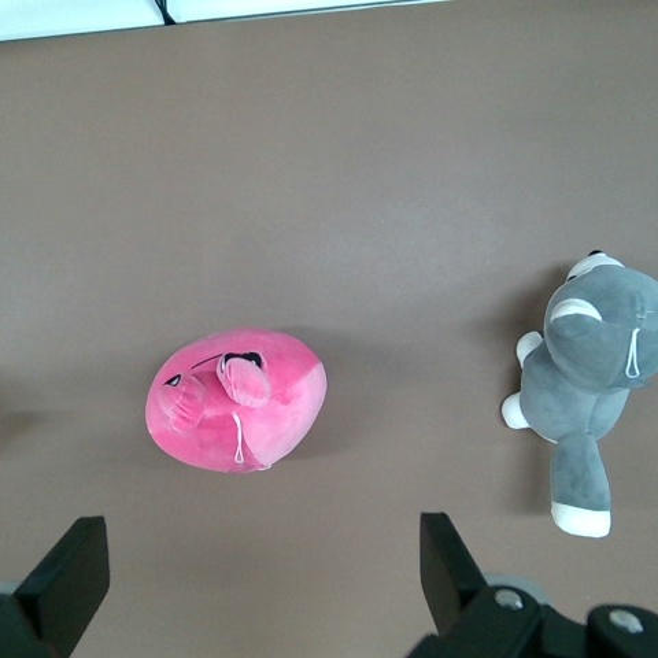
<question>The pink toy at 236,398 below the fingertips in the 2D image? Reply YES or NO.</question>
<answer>NO</answer>
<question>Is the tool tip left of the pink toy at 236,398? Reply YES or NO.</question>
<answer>NO</answer>
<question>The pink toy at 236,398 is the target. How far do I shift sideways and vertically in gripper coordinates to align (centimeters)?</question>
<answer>4.0 cm to the left, 3.1 cm down</answer>
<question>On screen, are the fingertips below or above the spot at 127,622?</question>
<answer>above</answer>
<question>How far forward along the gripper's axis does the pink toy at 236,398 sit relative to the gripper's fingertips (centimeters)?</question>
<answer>29.1 cm</answer>
